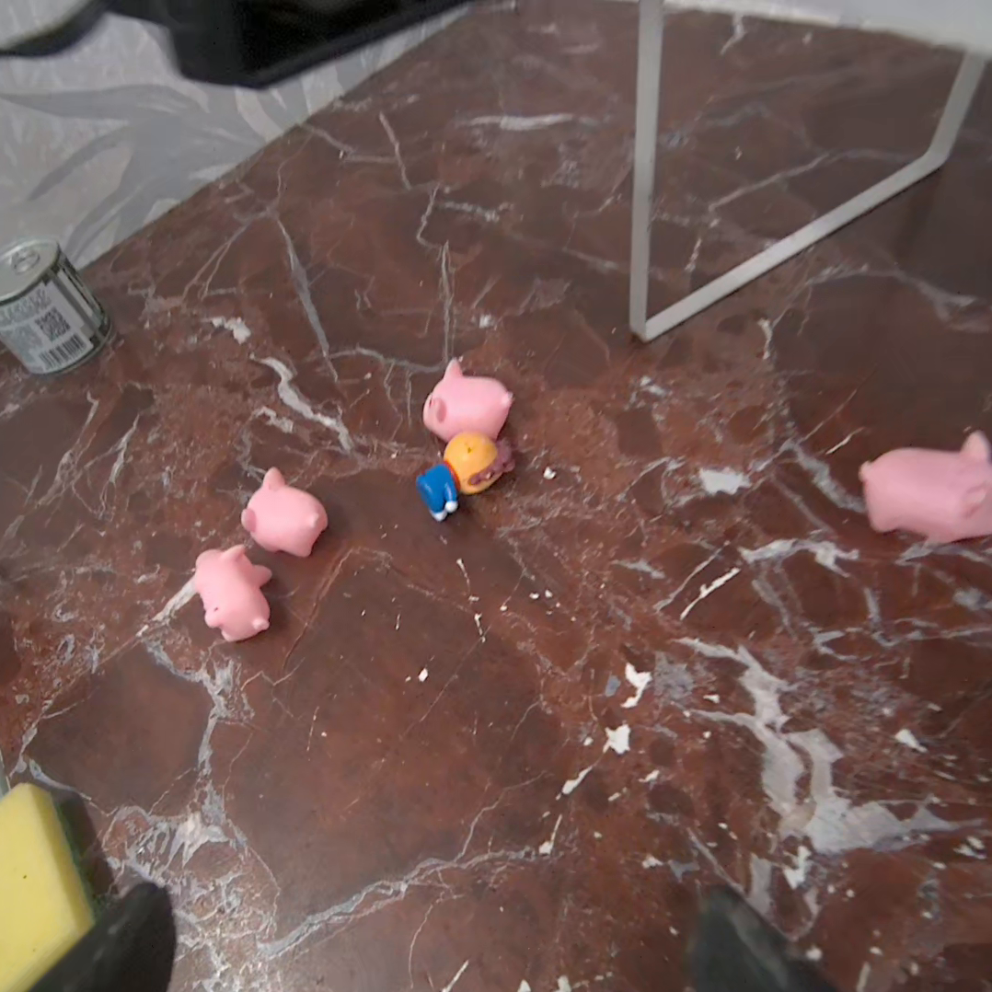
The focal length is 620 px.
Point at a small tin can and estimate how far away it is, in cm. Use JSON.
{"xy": [31, 296], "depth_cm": 43.5}
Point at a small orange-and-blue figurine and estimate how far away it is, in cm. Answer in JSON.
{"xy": [478, 457], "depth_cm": 29.7}
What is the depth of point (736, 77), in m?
0.456
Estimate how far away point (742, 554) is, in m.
0.264
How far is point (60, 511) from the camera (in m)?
0.392
